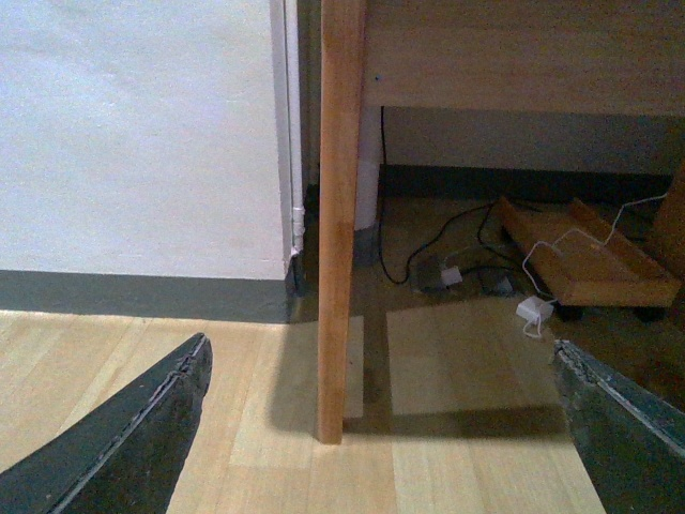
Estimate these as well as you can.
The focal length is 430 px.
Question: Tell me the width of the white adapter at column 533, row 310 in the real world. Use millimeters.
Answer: 67 mm, roughly.

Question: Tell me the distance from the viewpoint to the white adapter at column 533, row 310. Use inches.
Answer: Its depth is about 38.0 in.

